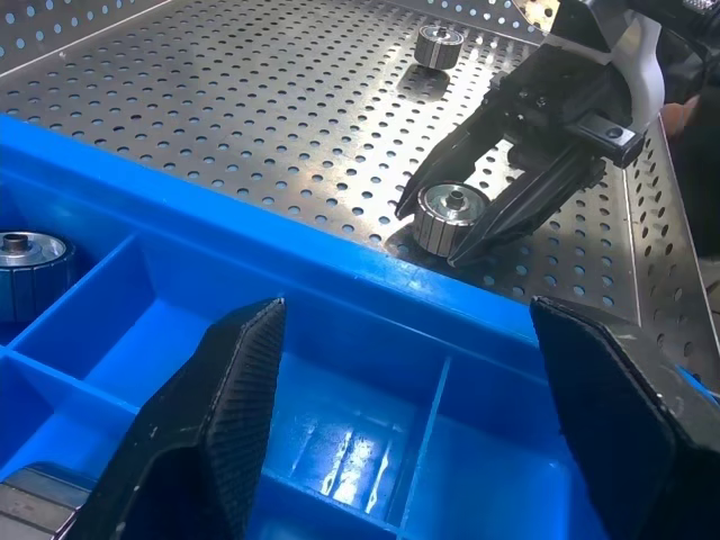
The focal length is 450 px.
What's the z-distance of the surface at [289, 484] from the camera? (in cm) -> The depth is 10.4 centimetres.
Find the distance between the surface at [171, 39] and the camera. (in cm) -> About 34.6 centimetres from the camera.
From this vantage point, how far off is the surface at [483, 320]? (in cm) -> Approximately 12.1 centimetres.
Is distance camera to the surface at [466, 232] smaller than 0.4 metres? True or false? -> True.
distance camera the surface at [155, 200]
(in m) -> Its depth is about 0.138 metres.
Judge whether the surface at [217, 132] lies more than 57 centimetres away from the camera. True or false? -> False.
